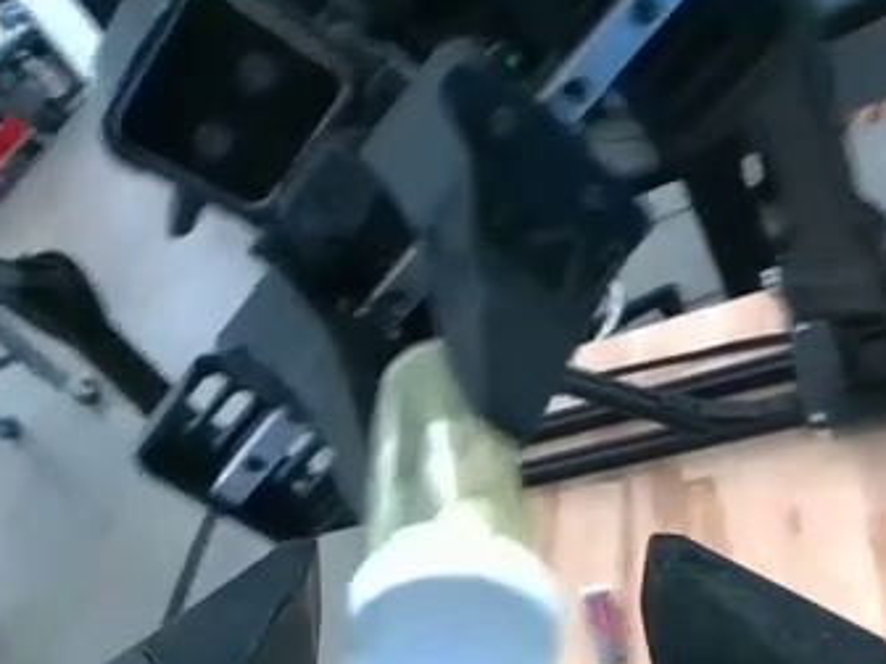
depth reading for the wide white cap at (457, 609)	11cm
